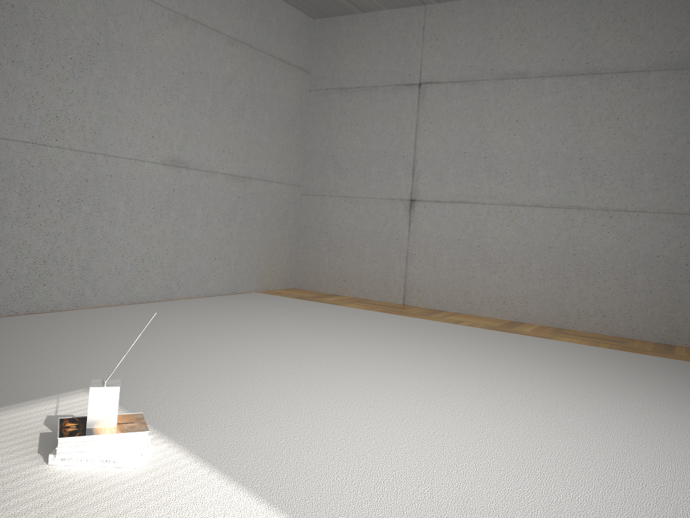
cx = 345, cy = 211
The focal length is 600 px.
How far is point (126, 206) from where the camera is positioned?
4.82 m

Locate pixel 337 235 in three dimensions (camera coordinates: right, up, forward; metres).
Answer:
(-0.08, -0.26, 6.64)

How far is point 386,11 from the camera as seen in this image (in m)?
6.48

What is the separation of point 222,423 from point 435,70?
15.4 feet

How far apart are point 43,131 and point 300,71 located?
3222 millimetres

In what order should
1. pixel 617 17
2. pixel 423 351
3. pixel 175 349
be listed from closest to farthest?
pixel 175 349
pixel 423 351
pixel 617 17

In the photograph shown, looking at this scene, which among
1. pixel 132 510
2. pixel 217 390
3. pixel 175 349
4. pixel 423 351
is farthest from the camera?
pixel 423 351

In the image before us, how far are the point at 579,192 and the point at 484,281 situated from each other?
47.5 inches

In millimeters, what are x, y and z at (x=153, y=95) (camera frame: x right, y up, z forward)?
(-1606, 970, 4991)

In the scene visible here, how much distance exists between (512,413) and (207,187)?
12.3 ft

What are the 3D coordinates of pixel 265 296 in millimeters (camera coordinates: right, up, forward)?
(-806, -859, 6015)

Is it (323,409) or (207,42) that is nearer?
(323,409)

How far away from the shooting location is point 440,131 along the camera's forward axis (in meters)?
6.09

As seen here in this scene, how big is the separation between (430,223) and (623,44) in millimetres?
2404

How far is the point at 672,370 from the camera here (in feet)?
12.8

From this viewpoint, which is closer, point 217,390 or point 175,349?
point 217,390

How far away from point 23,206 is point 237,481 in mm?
3075

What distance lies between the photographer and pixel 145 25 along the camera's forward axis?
16.0 feet

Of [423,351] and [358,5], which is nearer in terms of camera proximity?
[423,351]

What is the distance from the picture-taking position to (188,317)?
14.8 ft

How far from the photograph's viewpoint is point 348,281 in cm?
654

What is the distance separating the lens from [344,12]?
6.66 m

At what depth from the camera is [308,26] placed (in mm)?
6873
